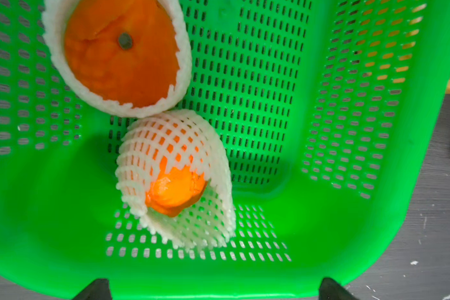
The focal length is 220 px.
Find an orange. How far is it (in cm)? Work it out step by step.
Position in the image: (129, 71)
Edge pixels: (65, 55), (174, 39)
Size in the image = √((174 - 65)² + (55 - 39)²) = 110 px
True size ≈ 6.3 cm
Depth = focal length · true size / size in the image = 220 · 6.3 / 110 = 12.6 cm
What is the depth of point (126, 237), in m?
0.14
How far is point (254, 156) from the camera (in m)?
0.22
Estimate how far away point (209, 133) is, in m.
0.15
